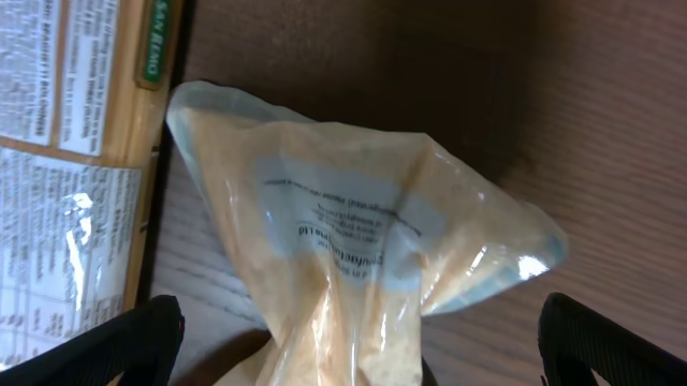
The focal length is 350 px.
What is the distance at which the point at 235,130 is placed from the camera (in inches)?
4.29

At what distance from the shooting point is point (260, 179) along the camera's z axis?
10.9 cm

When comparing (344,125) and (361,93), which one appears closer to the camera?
(344,125)

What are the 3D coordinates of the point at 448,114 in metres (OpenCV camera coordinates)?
(0.040, -0.031, 0.137)

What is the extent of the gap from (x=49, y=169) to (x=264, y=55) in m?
0.079

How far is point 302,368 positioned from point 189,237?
2.71 inches

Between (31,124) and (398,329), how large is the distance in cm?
13.1

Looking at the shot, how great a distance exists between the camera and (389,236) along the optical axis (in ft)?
0.357

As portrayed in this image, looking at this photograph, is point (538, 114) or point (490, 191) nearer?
point (490, 191)

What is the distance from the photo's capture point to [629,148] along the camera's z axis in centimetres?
14.2

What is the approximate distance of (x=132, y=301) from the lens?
0.443ft

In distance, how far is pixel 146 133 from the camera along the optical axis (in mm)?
118

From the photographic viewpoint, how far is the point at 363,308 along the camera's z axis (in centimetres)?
11.3

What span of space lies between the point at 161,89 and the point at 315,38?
5.8cm

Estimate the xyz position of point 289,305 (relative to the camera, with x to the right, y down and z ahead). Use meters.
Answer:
(-0.019, 0.037, 0.115)

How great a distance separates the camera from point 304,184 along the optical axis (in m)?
0.107

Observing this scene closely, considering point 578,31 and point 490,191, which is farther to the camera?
point 578,31

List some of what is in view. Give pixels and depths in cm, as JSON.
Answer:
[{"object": "bag", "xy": [354, 236], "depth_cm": 10.6}, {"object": "yellow labelled package", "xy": [75, 161], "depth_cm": 10.7}]
